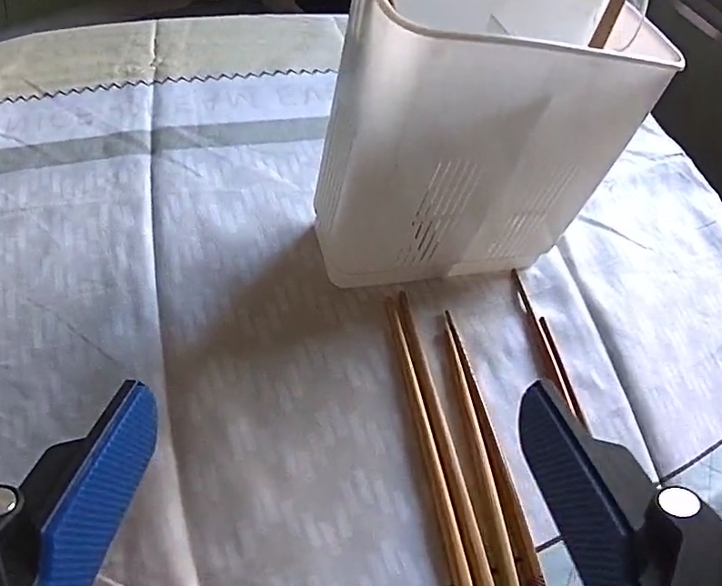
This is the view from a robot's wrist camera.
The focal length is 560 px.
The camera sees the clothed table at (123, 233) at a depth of 11 inches.
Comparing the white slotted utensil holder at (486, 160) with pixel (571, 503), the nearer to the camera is pixel (571, 503).
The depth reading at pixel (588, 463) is 4 inches.
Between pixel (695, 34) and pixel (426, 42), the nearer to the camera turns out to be pixel (426, 42).
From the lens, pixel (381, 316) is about 11 inches away.
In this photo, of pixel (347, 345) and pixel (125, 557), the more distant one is pixel (347, 345).
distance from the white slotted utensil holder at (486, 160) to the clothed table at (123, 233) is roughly 8 inches
